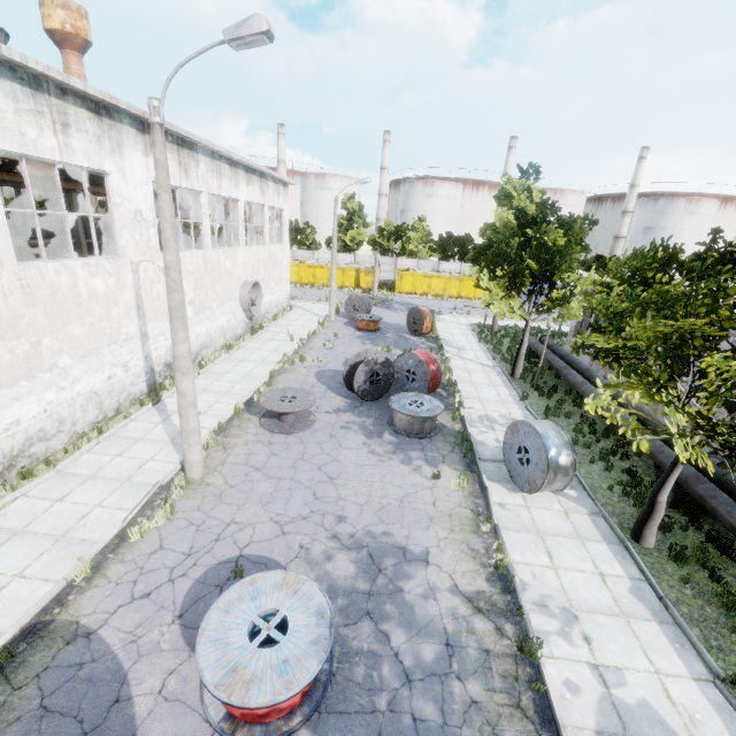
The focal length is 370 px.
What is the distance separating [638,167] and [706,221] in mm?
17057

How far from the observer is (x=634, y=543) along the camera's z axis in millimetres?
9203

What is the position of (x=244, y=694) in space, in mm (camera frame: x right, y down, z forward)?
(-1663, 4385, 4949)

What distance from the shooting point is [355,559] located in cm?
816

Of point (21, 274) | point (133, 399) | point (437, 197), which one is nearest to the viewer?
point (21, 274)

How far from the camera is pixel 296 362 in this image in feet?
64.1

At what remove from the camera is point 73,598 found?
22.6 feet

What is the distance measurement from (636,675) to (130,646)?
8649 mm

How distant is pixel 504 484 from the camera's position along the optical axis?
11.1m

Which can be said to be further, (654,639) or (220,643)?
(654,639)

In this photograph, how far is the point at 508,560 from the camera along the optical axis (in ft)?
27.1

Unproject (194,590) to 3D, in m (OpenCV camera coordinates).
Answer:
(-3.40, 4.37, 7.22)

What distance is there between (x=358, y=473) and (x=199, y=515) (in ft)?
14.3

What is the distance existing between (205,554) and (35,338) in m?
7.51

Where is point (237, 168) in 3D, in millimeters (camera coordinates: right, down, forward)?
(-7182, -10979, 20250)

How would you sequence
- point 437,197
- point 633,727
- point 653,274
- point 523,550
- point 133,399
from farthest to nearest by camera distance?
point 437,197 > point 133,399 > point 523,550 > point 653,274 > point 633,727

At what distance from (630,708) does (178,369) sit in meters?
10.9

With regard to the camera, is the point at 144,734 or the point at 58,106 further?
the point at 58,106

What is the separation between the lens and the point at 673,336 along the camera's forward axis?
6.79m

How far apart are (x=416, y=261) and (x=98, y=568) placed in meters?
48.1

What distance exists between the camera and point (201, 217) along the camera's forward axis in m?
17.5

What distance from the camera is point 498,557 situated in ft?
27.2

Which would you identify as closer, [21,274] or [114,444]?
[21,274]
